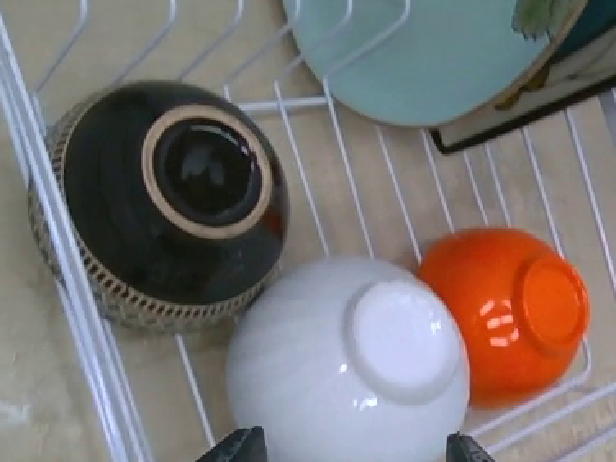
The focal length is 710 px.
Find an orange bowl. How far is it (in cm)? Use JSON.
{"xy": [511, 292], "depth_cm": 37.2}
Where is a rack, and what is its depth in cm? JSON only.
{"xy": [87, 22], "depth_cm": 34.4}
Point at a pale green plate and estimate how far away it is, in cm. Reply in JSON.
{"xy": [454, 59], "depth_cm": 34.5}
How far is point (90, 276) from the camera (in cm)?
27.6
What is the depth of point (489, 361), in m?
0.37
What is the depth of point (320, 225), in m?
0.38
